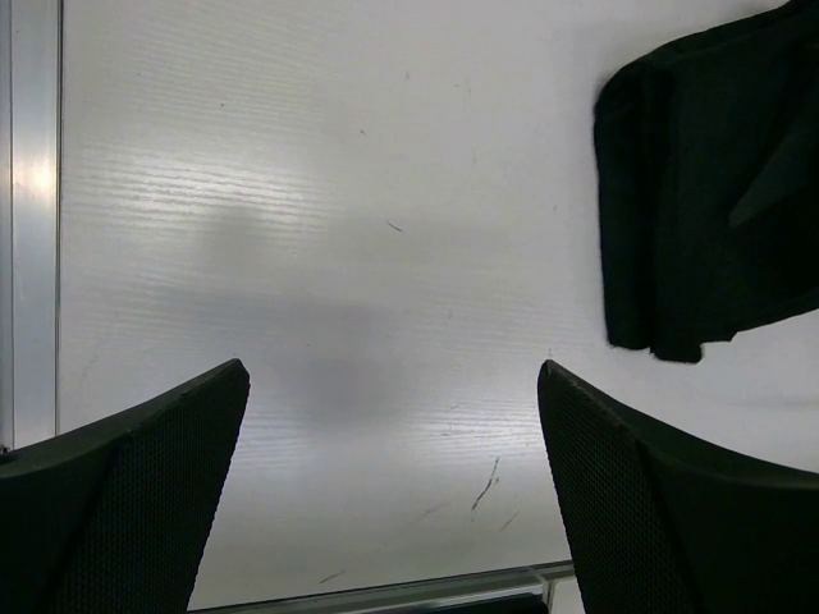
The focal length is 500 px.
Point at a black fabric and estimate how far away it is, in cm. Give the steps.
Position in the image: (707, 186)
Edges: (707, 31), (707, 340)
Size in pixels = 340 − 31 = 309 px
True size ≈ 21.3 cm
Distance from the camera = focal length × true size ÷ size in pixels = 500 × 21.3 ÷ 309 = 34.5 cm
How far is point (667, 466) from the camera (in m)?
0.07
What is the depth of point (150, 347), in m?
0.27
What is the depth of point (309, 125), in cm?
28.1
